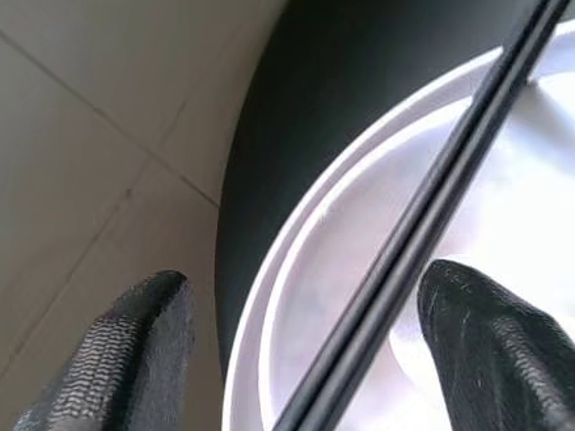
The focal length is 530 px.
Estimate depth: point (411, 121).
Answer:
19.5cm or so.
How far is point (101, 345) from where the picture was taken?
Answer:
Somewhere near 6.8cm.
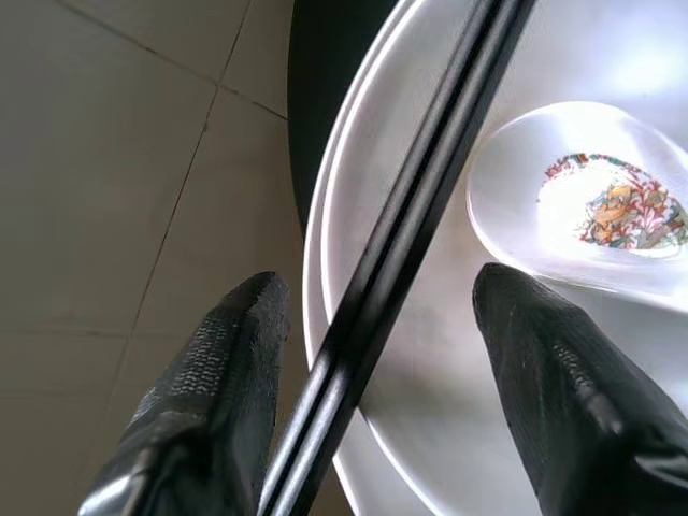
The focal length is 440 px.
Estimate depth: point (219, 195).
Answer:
34.3cm or so.
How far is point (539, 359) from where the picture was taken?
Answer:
Somewhere near 7.1cm.
